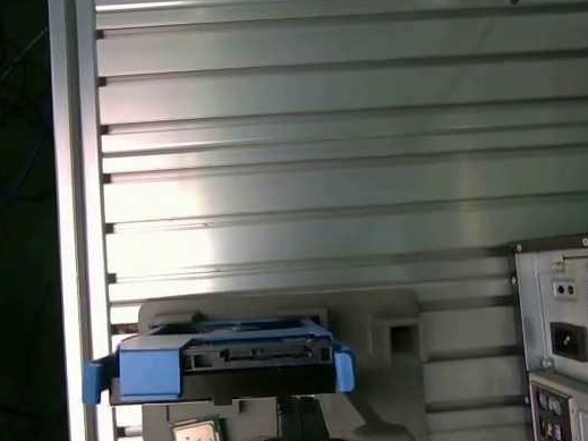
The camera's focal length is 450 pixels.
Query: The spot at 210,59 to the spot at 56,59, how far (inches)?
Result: 4.9 inches
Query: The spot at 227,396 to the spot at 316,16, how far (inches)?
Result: 12.2 inches
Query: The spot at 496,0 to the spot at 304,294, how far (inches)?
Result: 11.5 inches
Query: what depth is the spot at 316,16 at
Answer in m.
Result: 0.377 meters
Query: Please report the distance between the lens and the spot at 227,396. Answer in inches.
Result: 7.5 inches
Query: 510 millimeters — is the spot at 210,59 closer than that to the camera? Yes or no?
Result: yes
